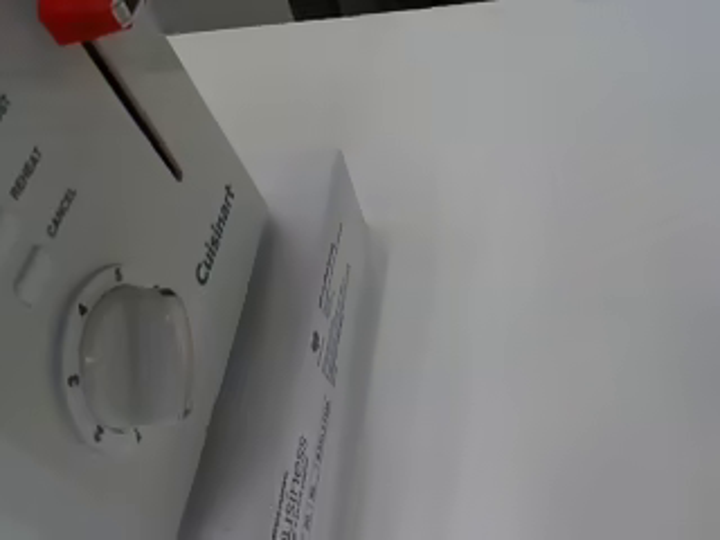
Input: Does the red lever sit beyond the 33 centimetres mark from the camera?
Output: No.
